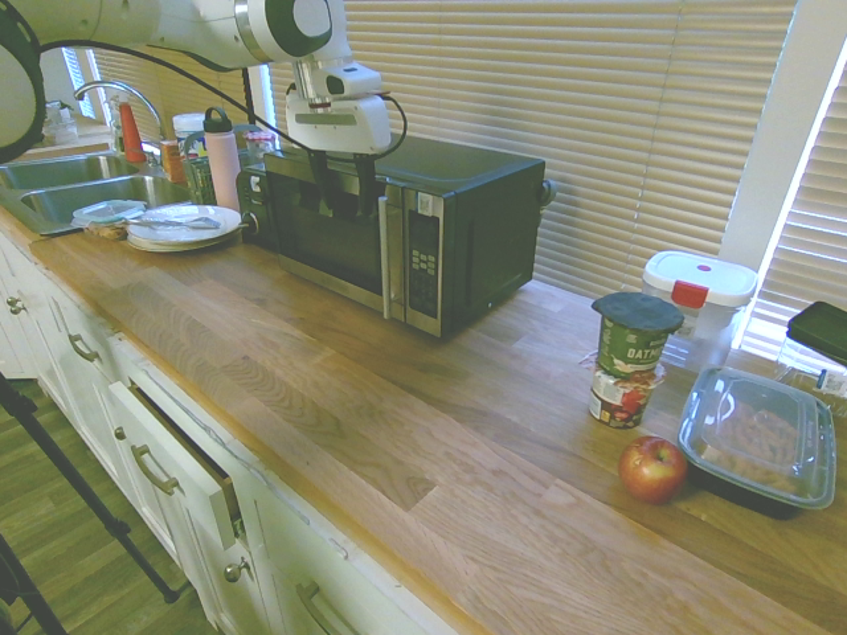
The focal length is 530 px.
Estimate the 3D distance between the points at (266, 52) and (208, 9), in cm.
8.3
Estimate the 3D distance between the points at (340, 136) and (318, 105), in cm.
5.1
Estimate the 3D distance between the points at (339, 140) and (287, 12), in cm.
19.0
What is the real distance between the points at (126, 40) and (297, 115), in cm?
35.4
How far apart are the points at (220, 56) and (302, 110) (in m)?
0.150
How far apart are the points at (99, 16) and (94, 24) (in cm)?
0.8
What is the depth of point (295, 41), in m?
0.618
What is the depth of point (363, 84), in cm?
68.9
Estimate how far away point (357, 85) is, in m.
0.684
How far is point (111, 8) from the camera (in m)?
0.425
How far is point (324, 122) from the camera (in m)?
0.764
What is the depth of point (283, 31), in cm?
60.4
